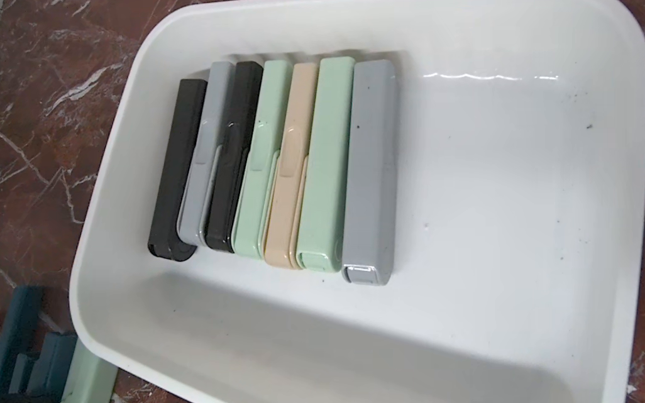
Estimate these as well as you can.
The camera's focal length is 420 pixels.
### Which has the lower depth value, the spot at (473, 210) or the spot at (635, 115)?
The spot at (635, 115).

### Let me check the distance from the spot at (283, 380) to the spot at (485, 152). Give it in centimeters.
20 cm.

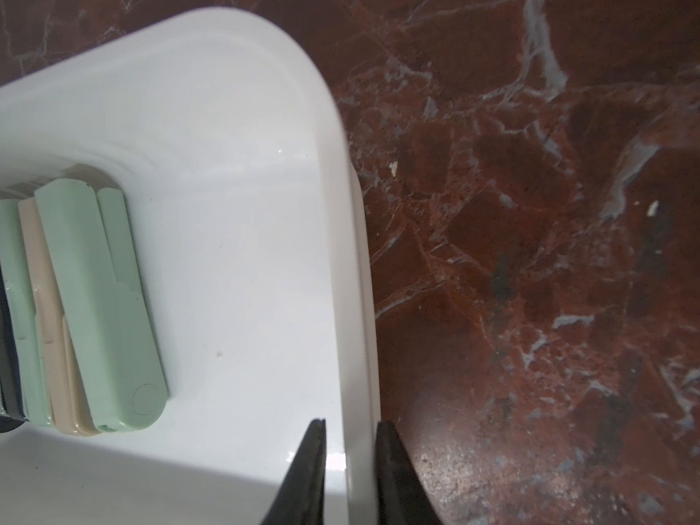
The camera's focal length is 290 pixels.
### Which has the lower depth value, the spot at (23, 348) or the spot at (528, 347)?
The spot at (528, 347).

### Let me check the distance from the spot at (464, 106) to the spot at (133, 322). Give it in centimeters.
22 cm.

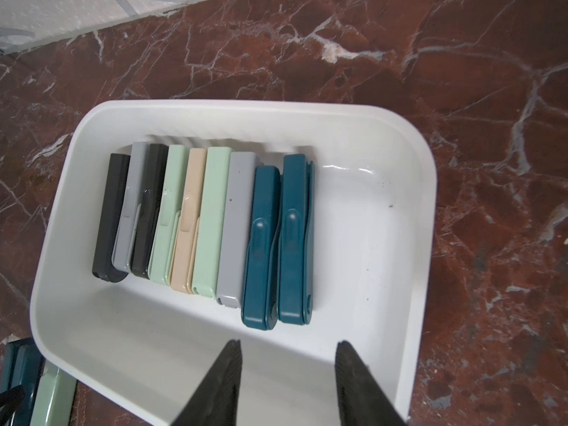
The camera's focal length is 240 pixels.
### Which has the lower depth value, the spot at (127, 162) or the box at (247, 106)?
The box at (247, 106).

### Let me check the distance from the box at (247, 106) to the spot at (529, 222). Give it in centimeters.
24 cm.

